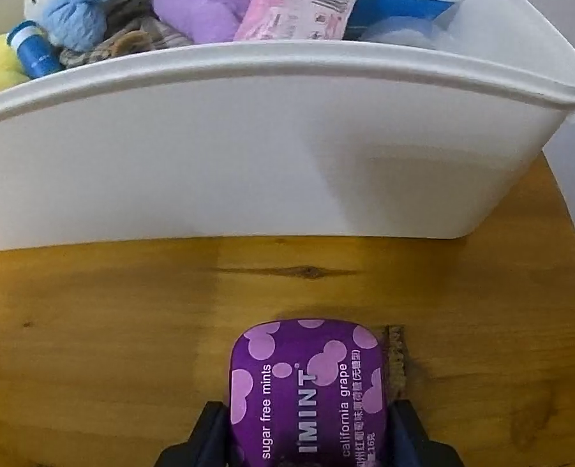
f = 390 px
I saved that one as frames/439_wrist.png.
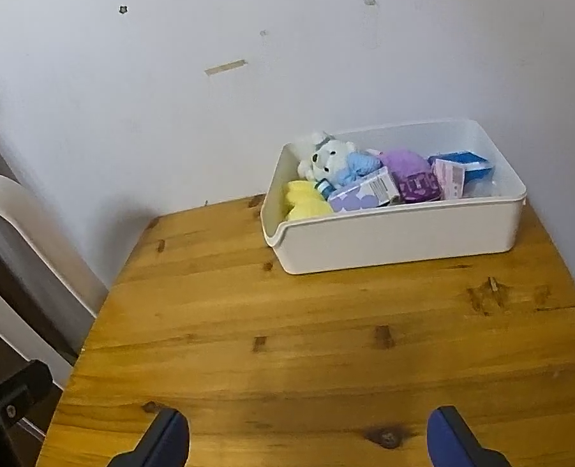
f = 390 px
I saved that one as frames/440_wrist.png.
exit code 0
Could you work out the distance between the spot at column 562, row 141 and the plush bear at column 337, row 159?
roughly 0.398m
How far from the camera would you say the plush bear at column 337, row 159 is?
roughly 0.550m
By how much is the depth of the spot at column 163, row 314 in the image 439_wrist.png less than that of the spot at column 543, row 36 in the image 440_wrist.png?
0.290m
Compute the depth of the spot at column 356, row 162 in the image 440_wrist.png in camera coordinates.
roughly 0.534m
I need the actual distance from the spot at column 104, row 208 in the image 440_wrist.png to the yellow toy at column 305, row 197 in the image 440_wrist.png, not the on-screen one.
roughly 0.462m
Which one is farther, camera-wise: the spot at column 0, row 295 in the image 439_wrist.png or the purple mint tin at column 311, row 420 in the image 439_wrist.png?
the spot at column 0, row 295 in the image 439_wrist.png
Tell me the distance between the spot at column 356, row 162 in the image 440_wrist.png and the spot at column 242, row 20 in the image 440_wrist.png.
roughly 0.277m
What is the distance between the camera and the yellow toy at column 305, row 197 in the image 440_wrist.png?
roughly 0.557m
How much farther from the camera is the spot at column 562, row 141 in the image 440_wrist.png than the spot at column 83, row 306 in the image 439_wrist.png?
0.380m
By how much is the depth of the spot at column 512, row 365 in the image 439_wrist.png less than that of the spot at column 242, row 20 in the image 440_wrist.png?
0.388m
